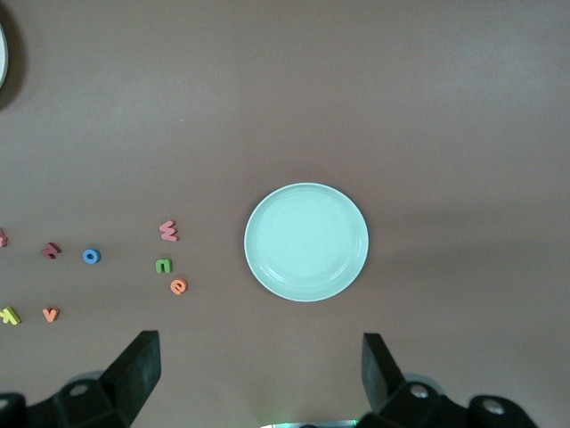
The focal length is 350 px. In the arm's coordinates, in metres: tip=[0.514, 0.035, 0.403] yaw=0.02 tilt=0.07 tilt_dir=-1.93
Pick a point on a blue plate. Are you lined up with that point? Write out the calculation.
Blue plate: at (305, 242)
Where the gripper would land: (284, 206)
Offset right in the image ≈ 0.035 m
Offset up in the image ≈ -0.062 m
Image right, in the arm's axes = (cos(yaw), sin(yaw)) = (cos(0.02), sin(0.02)) = (1.000, 0.020)
Image up, in the arm's axes = (-sin(yaw), cos(yaw)) = (-0.020, 1.000)
Move = offset right · image right + offset up · image up = 0.035 · (1.000, 0.020) + (-0.062) · (-0.020, 1.000) = (0.036, -0.061) m
Goal = tip + move = (0.514, 0.035) + (0.036, -0.061) = (0.550, -0.026) m
Distance to move = √(0.036² + (-0.061)²) = 0.071 m
Lined up (within 0.02 m)? 0.071 ≥ 0.02, so no
